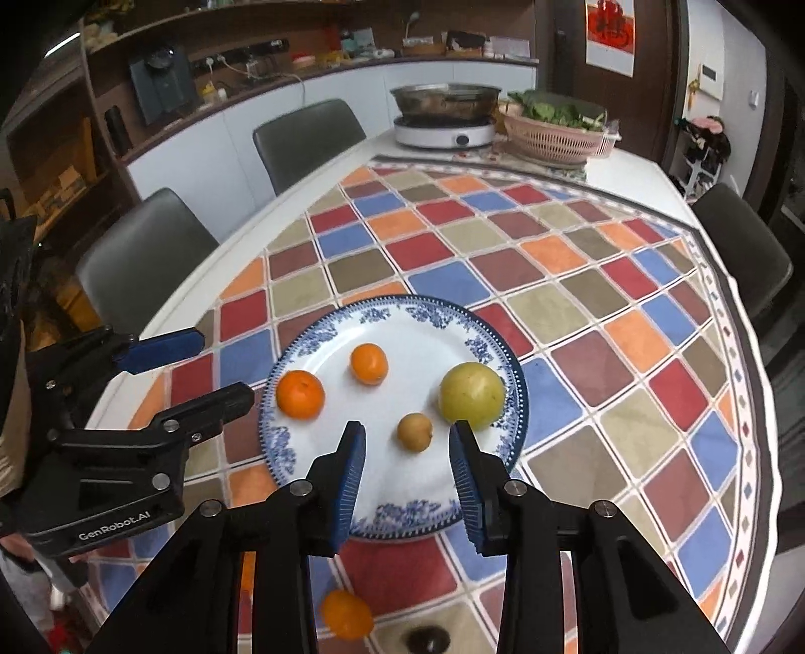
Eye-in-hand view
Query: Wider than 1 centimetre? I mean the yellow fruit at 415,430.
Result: Yes
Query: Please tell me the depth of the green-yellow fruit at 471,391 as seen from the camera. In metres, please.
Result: ~0.202 metres
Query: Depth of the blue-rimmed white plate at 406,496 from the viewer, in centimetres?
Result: ~19.6 centimetres
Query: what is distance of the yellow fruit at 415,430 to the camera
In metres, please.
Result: ~0.208 metres
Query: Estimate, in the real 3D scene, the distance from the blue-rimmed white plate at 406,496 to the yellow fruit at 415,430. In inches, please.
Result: ~1.9 inches
